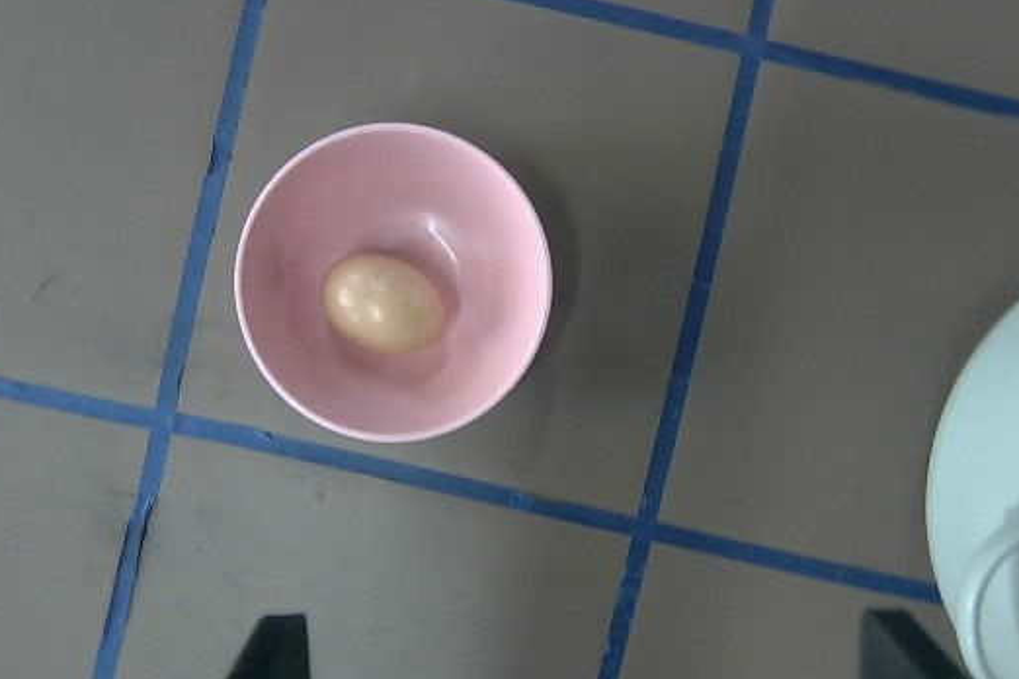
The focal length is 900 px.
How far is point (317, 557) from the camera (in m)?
0.442
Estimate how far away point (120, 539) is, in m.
0.441
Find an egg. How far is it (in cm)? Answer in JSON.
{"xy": [383, 305], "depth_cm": 41.0}
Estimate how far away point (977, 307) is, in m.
0.442
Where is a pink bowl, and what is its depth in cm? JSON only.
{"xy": [410, 194], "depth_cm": 42.1}
